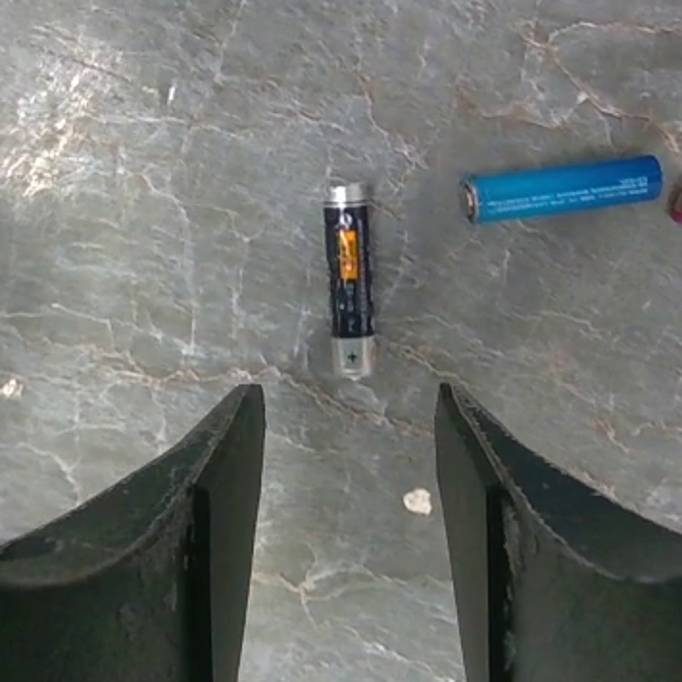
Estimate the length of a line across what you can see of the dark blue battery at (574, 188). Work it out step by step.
Real span ≈ 4.3 cm
Edges: (464, 201), (660, 178)
Span in pixels = √((660 − 464)² + (201 − 178)²) = 197 px
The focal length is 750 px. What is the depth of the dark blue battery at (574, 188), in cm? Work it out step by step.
Depth = focal length × real span ÷ span in pixels = 750 × 4.3 ÷ 197 = 16.4 cm
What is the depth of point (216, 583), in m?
0.099
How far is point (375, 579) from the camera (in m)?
0.185
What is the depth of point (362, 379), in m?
0.175
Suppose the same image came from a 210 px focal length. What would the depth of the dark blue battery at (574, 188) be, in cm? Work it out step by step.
Depth = focal length × real span ÷ span in pixels = 210 × 4.3 ÷ 197 = 4.6 cm
